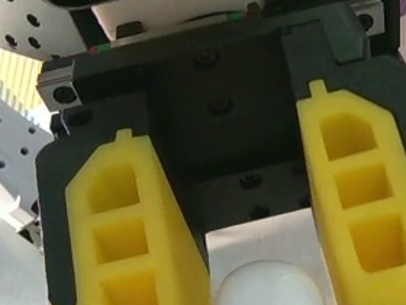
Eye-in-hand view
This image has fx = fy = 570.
1. Give me the depth of the point at (108, 272). (in centimetres)
About 11.4 centimetres from the camera.
2. Distance of the point at (225, 186) from the lens (centimetres)?
I'd estimate 16.4 centimetres.
3. Let me check the distance from the point at (225, 186) to the point at (390, 242). (in centimetres)
About 6.4 centimetres apart.
4. Tell me how far into the scene the point at (165, 281) sits, measured from the camera. (in centimetres)
It's 11.2 centimetres away.
5. If I'm looking through this camera, how far away is the point at (207, 212) (centimetres)?
Approximately 17.1 centimetres.
